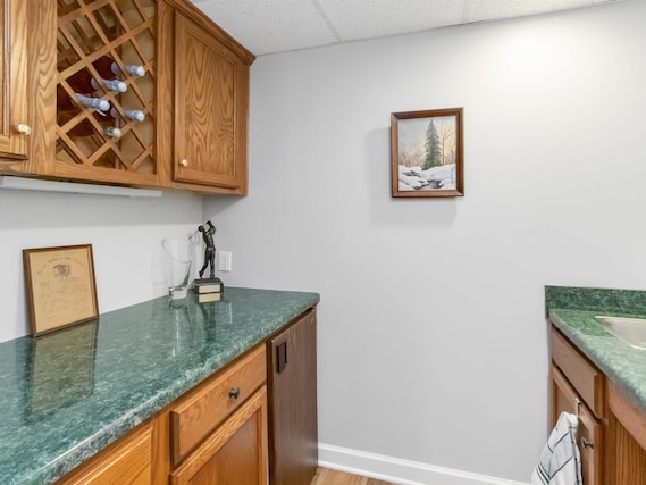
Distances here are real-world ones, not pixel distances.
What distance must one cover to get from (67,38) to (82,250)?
2.50ft

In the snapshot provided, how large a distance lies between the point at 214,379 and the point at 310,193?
3.69 ft

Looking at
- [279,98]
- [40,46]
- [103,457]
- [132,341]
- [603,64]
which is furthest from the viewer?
[279,98]

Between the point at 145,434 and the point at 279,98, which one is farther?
the point at 279,98

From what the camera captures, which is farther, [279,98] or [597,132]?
[279,98]

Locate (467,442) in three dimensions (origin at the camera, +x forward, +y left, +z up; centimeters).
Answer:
(174, -70, -96)

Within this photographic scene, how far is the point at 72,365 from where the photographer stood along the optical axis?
1032 millimetres

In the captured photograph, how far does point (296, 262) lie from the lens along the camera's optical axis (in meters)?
2.00

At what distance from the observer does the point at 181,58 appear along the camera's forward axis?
1.52m

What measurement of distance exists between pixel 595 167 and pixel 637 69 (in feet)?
1.41

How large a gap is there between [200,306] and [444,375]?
3.99 ft

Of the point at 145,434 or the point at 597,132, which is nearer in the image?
the point at 145,434

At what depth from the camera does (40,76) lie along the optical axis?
101cm

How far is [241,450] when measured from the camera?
4.07 feet

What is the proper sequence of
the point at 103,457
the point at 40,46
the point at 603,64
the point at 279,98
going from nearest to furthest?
the point at 103,457
the point at 40,46
the point at 603,64
the point at 279,98

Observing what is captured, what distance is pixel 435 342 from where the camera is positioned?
1776mm

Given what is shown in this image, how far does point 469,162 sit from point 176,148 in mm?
1302

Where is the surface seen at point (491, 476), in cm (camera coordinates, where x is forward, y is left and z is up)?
(170, -80, -111)

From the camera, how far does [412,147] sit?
175 centimetres

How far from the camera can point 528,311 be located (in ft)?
5.39

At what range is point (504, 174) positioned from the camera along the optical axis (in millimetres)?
1656

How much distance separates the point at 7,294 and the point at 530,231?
2.04 m

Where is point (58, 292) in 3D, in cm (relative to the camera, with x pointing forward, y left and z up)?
(137, 96, -18)
